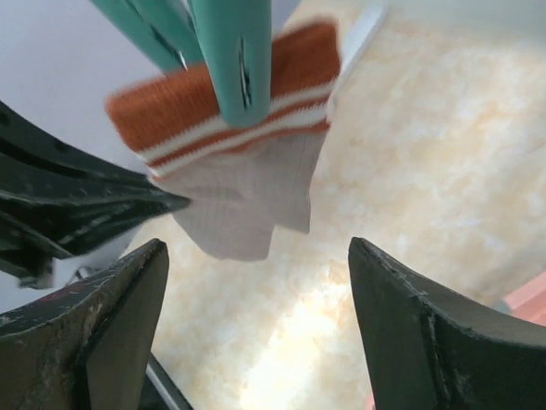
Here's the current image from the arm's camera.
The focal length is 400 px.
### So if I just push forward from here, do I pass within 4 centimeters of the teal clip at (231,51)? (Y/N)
N

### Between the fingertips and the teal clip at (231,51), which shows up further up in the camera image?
the teal clip at (231,51)

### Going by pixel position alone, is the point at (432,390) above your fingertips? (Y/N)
N

